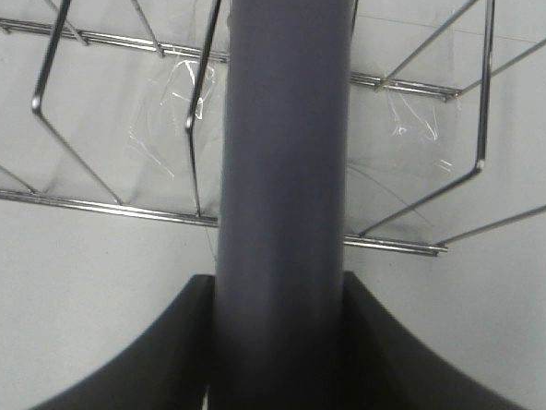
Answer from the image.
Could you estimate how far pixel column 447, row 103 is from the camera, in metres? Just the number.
0.24
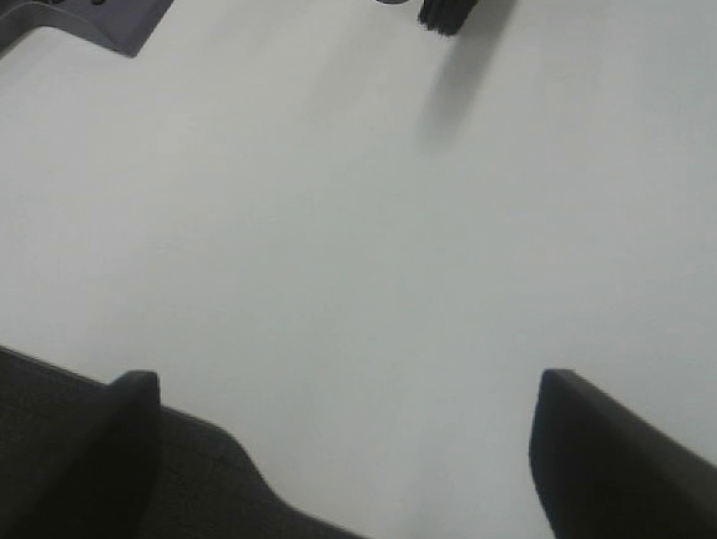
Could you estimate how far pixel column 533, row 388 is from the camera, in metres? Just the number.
0.35
